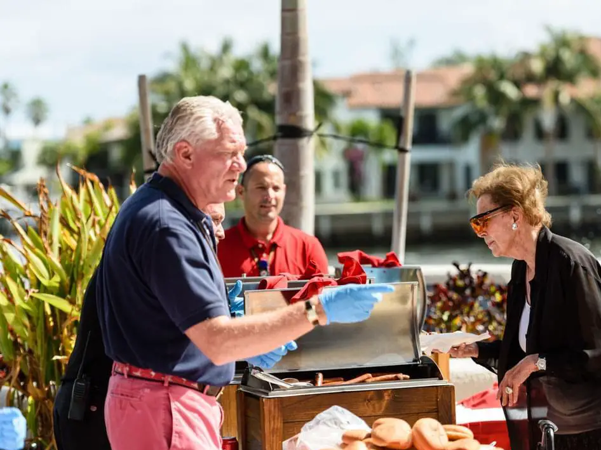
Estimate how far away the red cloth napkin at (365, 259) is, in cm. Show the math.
Opposite edges: (337, 257), (399, 260)
Physical span ≈ 27.6 cm
Span in pixels = √((399 - 337)² + (260 - 257)²) = 62 px
Focal length ≈ 1950 px
Distance from the camera = focal length · physical span / span in pixels = 1950 · 27.6 / 62 = 868.1 cm
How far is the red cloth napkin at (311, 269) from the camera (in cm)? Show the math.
Opposite edges: (300, 275), (324, 275)
Physical span ≈ 11.0 cm
Span in pixels = 324 - 300 = 24 px
Distance from the camera = focal length · physical span / span in pixels = 1950 · 11.0 / 24 = 893.8 cm
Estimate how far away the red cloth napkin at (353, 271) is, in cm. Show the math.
Opposite edges: (337, 280), (367, 280)
Physical span ≈ 12.2 cm
Span in pixels = 367 - 337 = 30 px
Distance from the camera = focal length · physical span / span in pixels = 1950 · 12.2 / 30 = 793.0 cm
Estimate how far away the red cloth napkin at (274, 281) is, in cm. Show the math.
Opposite edges: (258, 284), (295, 279)
Physical span ≈ 14.7 cm
Span in pixels = √((295 - 258)² + (284 - 279)²) = 37 px
Distance from the camera = focal length · physical span / span in pixels = 1950 · 14.7 / 37 = 774.7 cm
